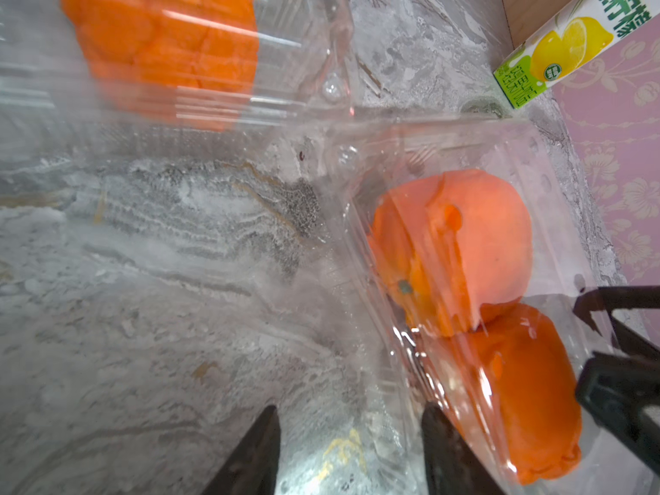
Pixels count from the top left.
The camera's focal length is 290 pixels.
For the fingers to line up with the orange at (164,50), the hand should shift 6.2 cm to the left.
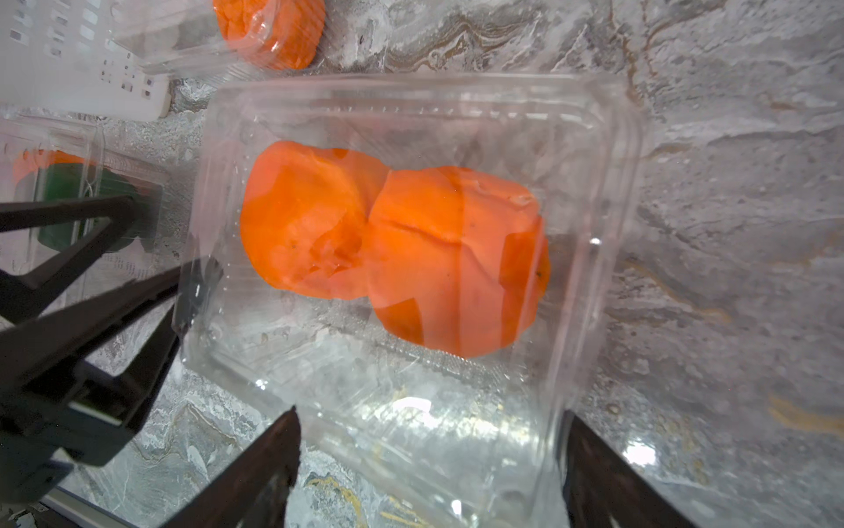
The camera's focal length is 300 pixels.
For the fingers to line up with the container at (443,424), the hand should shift 1.1 cm to the right.
